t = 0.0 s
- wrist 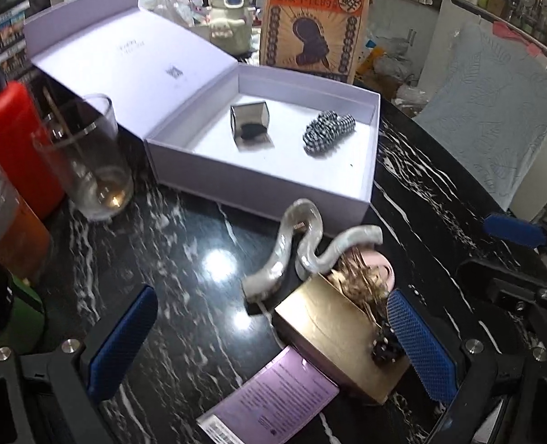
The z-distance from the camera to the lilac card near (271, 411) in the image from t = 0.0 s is 15.6 cm.
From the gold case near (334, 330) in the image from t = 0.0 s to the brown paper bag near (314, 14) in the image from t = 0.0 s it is 39.5 cm.
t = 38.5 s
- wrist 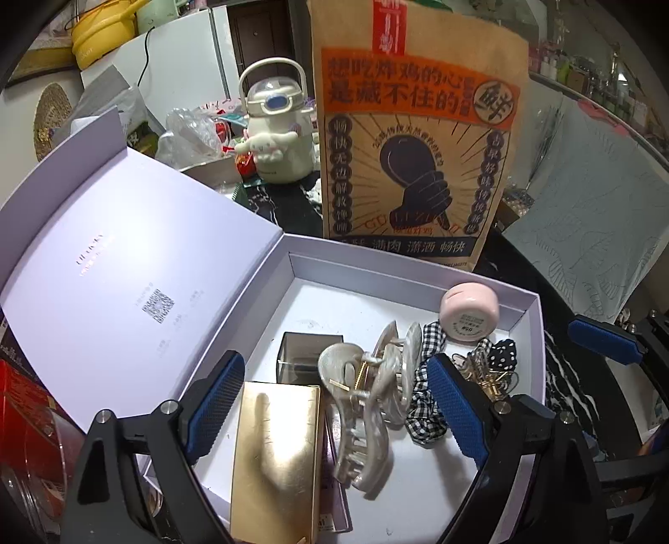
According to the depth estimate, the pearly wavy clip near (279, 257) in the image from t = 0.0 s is 21.1 cm from the camera.
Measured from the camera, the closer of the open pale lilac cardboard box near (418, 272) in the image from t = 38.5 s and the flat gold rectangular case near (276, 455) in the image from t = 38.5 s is the flat gold rectangular case.
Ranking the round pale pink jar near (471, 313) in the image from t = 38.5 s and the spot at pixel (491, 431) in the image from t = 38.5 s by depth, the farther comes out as the round pale pink jar near (471, 313) in the image from t = 38.5 s.
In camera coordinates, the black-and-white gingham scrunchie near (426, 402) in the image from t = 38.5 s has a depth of 15.1 cm.
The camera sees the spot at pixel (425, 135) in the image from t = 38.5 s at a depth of 14.6 cm.
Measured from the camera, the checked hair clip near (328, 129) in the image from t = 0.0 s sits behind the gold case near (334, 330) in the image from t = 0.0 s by 14.8 cm.
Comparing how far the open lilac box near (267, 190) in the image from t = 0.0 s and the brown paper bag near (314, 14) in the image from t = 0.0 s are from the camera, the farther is the brown paper bag.
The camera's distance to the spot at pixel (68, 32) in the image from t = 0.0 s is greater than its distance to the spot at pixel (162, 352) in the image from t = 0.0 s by 4.1 cm.
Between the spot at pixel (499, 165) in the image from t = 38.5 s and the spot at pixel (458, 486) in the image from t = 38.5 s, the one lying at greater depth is the spot at pixel (499, 165) in the image from t = 38.5 s.
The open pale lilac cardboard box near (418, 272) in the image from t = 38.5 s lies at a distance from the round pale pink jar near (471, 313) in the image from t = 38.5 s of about 5.2 cm.
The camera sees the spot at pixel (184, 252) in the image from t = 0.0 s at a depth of 24.6 cm.
